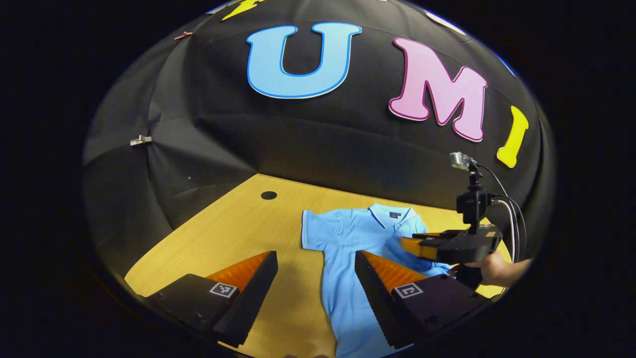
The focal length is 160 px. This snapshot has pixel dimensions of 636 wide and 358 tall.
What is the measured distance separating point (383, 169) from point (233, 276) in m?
0.463

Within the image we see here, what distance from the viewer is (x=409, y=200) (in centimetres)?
51.4

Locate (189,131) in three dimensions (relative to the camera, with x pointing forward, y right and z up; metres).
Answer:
(0.421, -0.497, 0.219)

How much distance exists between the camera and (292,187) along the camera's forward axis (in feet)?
1.799

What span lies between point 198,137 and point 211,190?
251mm

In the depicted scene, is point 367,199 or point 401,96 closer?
point 401,96

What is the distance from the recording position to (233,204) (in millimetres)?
420

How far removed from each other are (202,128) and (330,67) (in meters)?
0.490

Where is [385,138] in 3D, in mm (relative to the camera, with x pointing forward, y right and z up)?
(387, 168, 131)

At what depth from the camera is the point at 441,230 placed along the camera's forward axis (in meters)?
0.372

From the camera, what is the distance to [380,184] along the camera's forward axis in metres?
0.502

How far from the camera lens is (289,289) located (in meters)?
0.216

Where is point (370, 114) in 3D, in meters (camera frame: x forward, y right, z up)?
(0.353, 0.122, 0.190)

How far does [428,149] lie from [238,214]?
559 millimetres

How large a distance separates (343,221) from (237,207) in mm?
302

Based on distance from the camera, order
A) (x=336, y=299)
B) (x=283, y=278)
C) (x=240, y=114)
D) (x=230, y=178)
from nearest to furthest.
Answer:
(x=336, y=299), (x=283, y=278), (x=240, y=114), (x=230, y=178)

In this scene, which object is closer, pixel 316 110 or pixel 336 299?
pixel 336 299

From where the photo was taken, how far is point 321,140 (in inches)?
17.07

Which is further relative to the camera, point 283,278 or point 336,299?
point 283,278

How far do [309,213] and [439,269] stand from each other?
1.246 feet

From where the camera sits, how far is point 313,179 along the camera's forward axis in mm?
544

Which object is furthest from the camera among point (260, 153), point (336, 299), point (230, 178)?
point (230, 178)

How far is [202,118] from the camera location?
0.415m
